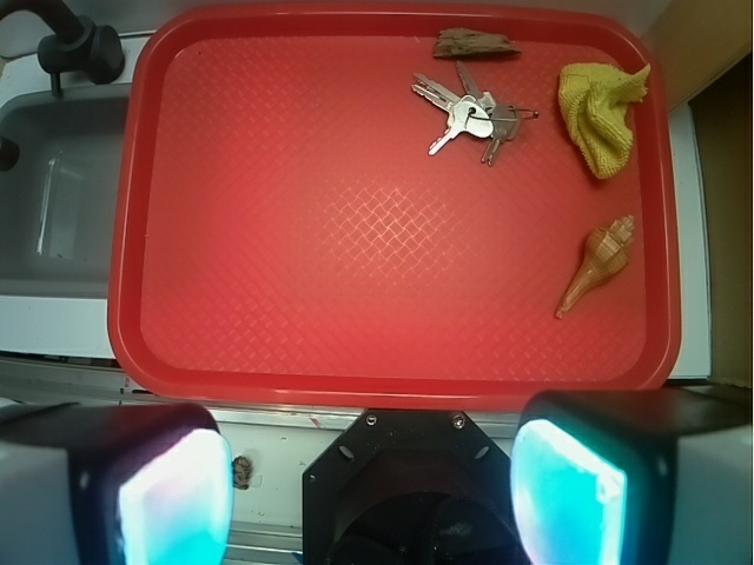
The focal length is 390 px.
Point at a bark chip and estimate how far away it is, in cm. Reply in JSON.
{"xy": [474, 45], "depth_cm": 28.3}
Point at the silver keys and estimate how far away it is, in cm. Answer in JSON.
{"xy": [471, 115], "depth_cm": 28.7}
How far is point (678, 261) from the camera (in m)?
0.265
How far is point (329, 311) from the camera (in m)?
0.281
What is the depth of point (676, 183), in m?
0.286
